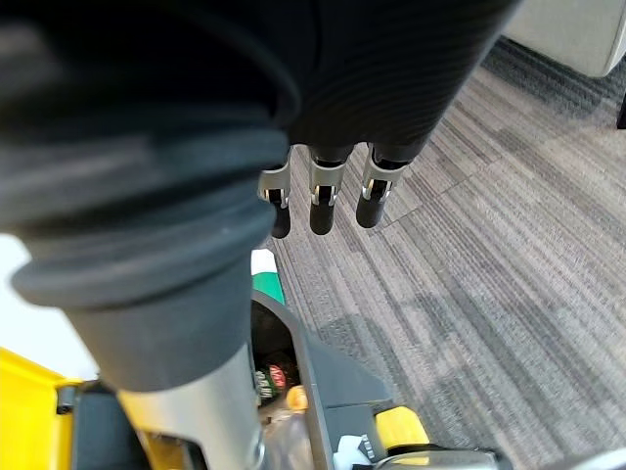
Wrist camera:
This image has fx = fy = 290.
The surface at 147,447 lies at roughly 0.064m from the camera.
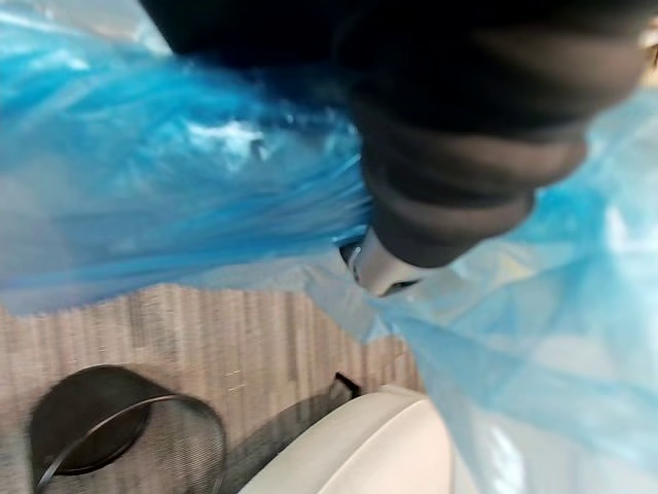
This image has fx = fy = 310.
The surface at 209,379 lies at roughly 0.662m from the camera.
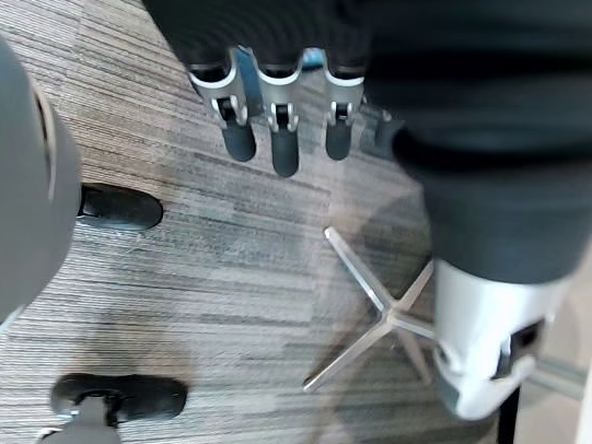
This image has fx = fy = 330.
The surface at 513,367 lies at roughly 0.062m from the camera.
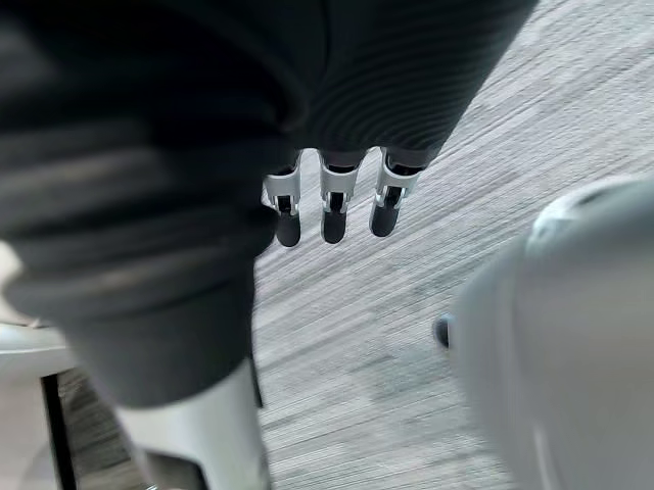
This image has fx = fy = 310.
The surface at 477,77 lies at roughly 0.061m from the camera.
